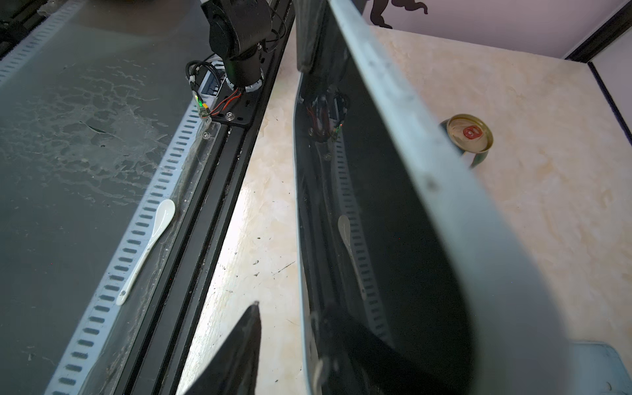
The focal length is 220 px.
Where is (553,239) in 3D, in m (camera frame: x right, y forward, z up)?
(0.377, 0.338, -0.074)

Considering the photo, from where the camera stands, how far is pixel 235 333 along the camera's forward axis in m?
0.075

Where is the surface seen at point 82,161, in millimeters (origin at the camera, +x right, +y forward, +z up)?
(-344, 339, 37)

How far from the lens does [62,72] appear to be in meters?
0.411

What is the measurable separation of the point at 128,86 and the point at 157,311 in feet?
1.225

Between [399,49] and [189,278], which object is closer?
[189,278]

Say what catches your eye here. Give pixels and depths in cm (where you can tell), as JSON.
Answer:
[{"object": "drink can", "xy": [470, 135], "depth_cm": 26.4}, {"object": "phone", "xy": [376, 205]}]

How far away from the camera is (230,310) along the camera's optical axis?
0.900ft

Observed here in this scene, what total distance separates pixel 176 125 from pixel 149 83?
0.377 feet

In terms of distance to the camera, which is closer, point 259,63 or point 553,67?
point 259,63

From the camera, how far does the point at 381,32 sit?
52.5 centimetres

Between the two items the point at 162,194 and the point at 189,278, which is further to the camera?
the point at 162,194

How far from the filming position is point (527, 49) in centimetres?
58.0

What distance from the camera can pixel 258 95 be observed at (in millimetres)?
407

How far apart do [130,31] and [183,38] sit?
11.4cm

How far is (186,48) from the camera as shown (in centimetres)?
45.8

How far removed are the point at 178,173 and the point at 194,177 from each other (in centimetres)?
2.5

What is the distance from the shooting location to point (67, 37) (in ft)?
1.481
